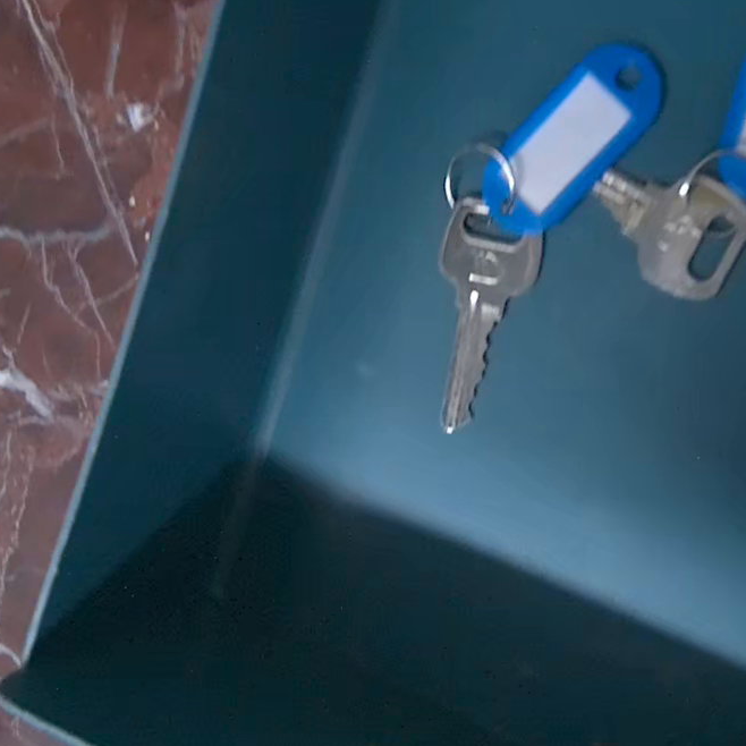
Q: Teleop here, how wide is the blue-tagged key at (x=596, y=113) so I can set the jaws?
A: 0.022 meters or so.
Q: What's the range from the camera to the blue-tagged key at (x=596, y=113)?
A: The blue-tagged key at (x=596, y=113) sits about 0.185 meters away.
